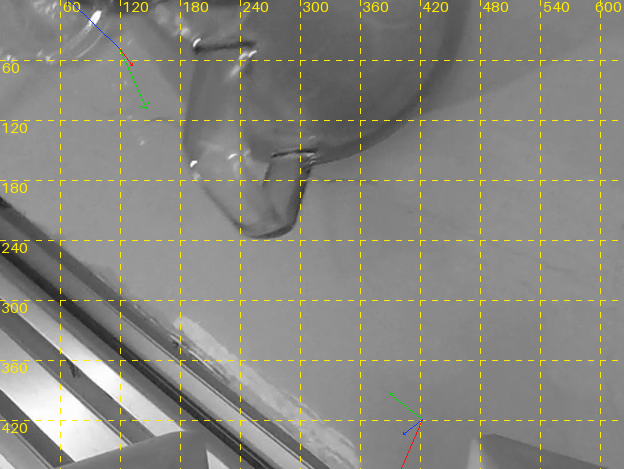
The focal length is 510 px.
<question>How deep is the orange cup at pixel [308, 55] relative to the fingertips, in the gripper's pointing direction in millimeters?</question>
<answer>126 mm.</answer>
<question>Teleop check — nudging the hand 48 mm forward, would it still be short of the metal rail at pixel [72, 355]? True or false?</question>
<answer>True.</answer>
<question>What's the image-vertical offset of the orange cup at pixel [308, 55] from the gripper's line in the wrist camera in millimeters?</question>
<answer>Up 61 mm.</answer>
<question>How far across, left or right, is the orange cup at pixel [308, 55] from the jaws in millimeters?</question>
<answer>Left 10 mm.</answer>
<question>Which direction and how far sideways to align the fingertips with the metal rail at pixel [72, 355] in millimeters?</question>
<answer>Left 104 mm.</answer>
